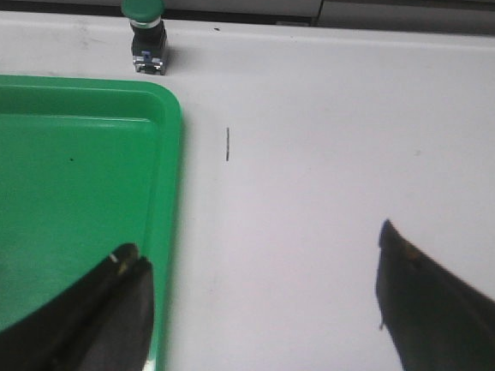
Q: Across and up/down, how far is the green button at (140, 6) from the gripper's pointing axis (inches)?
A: left 4.2 inches; up 2.5 inches
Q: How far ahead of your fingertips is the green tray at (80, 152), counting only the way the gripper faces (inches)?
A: around 10.0 inches
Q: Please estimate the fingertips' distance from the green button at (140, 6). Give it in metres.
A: around 0.327 metres
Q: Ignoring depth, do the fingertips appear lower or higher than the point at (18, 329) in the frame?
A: higher
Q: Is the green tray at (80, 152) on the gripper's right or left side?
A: left
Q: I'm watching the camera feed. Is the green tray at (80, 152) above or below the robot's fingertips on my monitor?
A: above
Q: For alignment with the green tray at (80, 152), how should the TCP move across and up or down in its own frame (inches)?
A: left 6.3 inches; down 2.3 inches
